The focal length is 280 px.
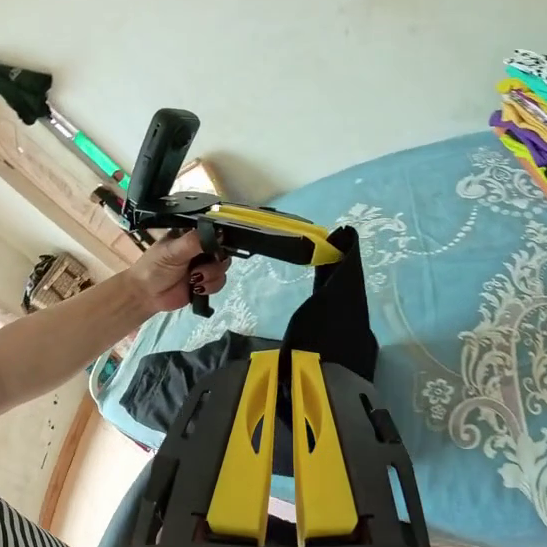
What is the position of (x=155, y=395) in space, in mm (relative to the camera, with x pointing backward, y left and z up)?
(-782, 382, -363)

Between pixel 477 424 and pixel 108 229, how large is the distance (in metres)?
2.518

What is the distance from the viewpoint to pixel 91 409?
288.6cm

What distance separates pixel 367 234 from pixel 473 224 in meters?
0.289

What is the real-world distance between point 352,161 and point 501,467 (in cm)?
115.4

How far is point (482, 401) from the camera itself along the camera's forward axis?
0.313 meters

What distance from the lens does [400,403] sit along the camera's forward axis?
0.389 metres

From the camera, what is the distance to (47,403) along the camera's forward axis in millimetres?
2552

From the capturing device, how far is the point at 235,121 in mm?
1178

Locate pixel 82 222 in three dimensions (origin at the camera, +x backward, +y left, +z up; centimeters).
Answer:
(-221.0, 166.2, 55.5)

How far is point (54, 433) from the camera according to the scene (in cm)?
250.0

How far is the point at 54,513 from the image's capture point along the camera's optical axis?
1967 mm

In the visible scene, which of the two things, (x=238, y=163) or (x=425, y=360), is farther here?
(x=238, y=163)

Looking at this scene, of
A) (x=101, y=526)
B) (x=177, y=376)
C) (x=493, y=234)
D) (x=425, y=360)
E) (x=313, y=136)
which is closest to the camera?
(x=425, y=360)

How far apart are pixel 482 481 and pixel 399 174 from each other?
91.6 cm

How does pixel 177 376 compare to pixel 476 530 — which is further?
pixel 177 376

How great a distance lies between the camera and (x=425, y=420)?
1.128ft

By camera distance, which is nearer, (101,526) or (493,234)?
(493,234)

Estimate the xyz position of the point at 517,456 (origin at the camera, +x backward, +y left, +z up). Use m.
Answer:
(-0.225, -0.329, -0.210)

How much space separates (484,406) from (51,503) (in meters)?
4.415

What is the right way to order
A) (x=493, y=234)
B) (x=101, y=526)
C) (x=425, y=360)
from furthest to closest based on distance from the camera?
(x=101, y=526) → (x=493, y=234) → (x=425, y=360)

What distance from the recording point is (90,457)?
88.14 inches

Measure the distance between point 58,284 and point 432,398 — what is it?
3014mm
